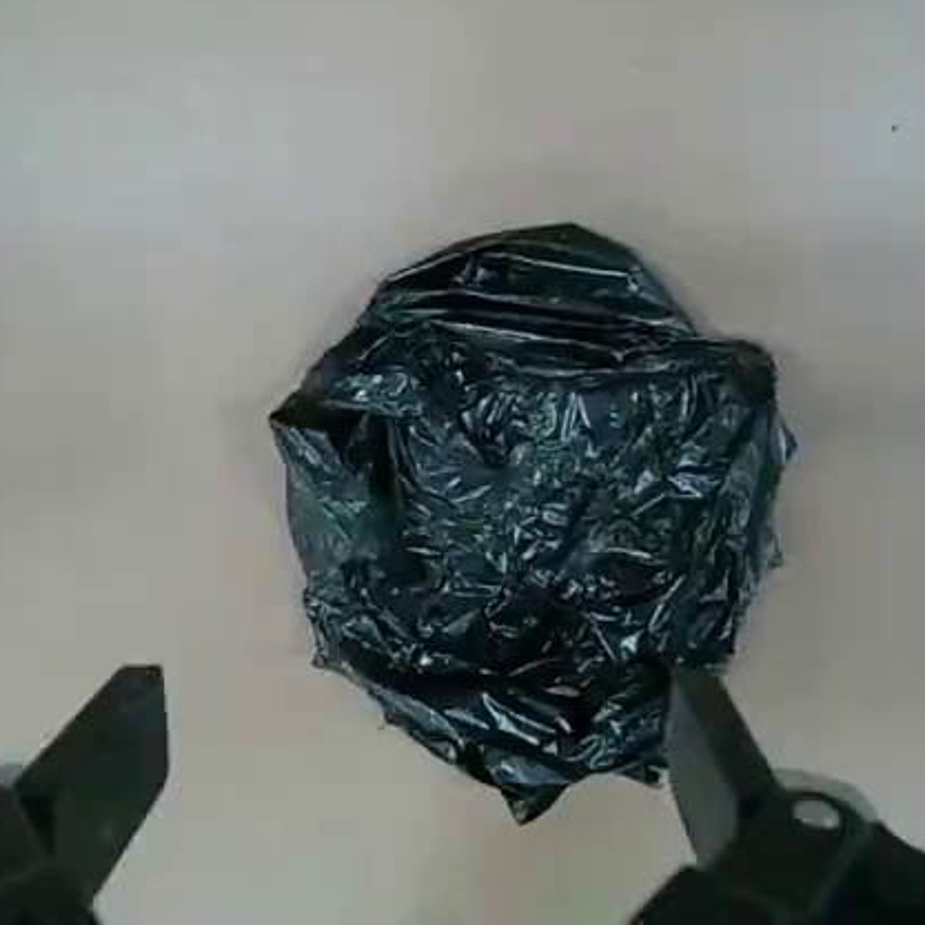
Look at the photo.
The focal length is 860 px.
Counting only the direction the gripper points, the black bag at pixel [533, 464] is ahead of the jaw tips by forty-three centimetres.
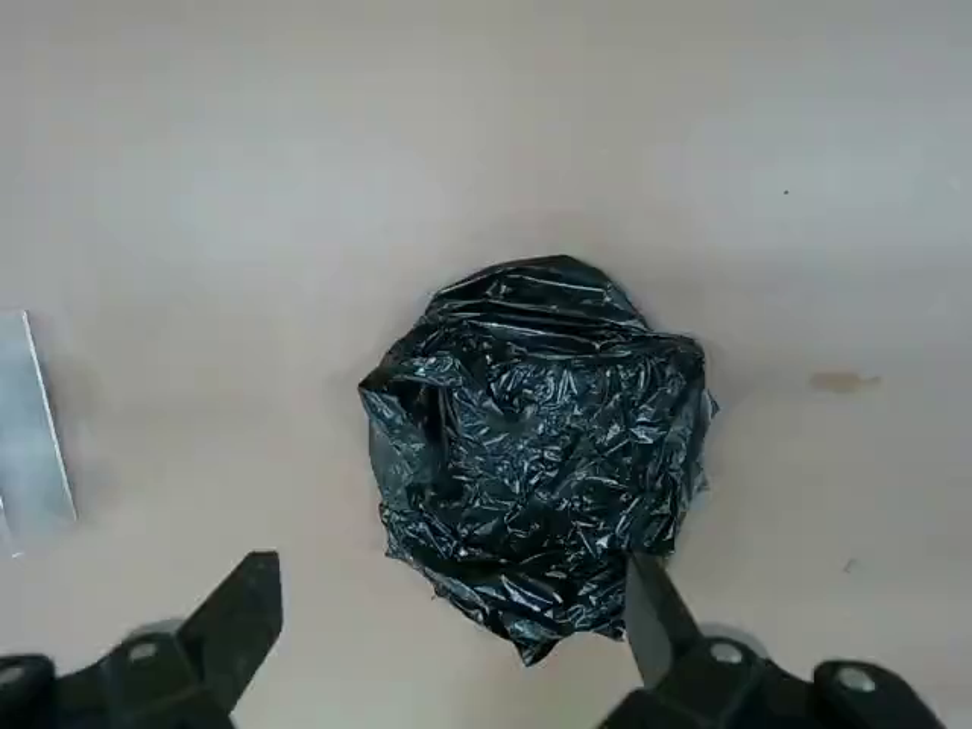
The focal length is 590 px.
Counting only the direction the gripper points, the black bag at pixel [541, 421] is ahead of the jaw tips by forty-three centimetres.
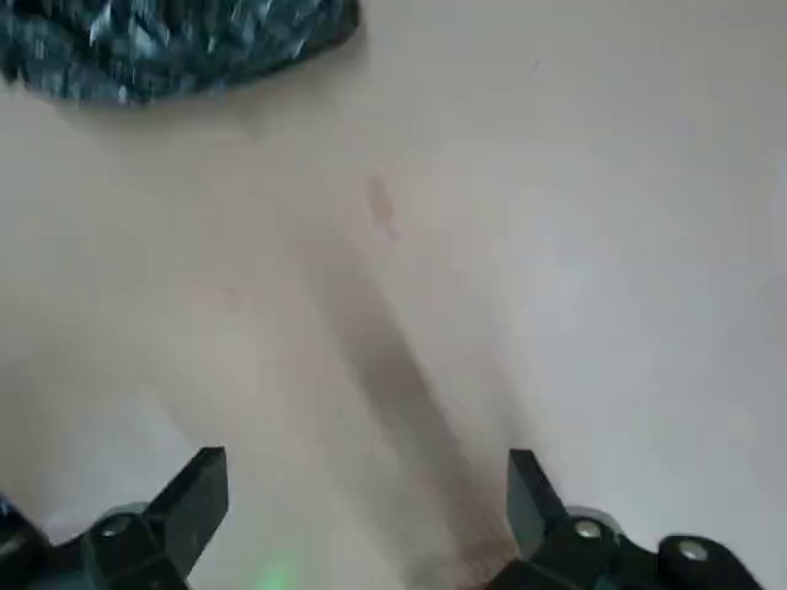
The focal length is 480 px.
Counting only the direction the gripper points, the black bag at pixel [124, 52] is ahead of the jaw tips by twenty-nine centimetres.
